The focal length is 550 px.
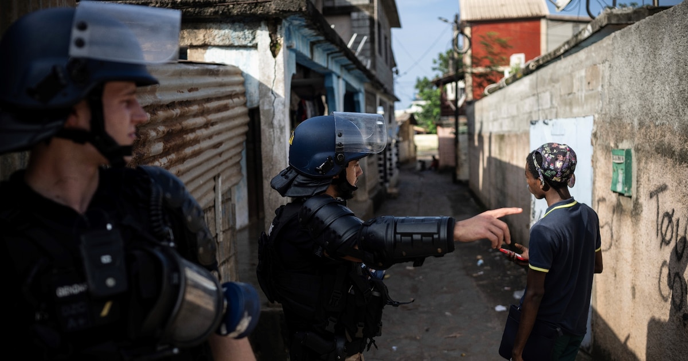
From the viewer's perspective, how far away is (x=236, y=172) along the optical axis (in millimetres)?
4746

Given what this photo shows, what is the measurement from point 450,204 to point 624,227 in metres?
10.6

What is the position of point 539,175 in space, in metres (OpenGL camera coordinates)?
(1.05, 0.03, -2.93)

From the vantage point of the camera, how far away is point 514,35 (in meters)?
23.9

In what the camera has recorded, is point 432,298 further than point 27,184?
Yes

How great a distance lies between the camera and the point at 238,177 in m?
4.79

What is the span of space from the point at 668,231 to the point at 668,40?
3.68ft

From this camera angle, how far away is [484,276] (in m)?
7.33

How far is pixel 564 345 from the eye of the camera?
287cm

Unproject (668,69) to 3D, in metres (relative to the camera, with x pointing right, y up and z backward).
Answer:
(1.91, 0.65, -3.20)

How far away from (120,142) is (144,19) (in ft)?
1.22

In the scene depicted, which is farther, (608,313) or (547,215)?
(608,313)

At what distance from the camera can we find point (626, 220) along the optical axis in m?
3.93

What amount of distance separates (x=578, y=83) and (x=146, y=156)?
416 cm

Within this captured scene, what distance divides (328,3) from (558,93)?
11.7 metres

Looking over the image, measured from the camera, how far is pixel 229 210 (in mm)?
4500

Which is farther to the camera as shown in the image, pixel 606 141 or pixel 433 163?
pixel 433 163

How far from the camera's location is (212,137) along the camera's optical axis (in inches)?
156

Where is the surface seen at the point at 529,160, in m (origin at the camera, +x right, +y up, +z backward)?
(1.02, 0.11, -2.99)

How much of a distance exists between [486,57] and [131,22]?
877 inches

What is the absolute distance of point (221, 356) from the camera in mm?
1608

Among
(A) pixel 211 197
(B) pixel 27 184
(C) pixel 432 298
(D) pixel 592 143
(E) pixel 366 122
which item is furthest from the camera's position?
(C) pixel 432 298

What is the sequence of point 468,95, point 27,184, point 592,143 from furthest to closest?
point 468,95
point 592,143
point 27,184
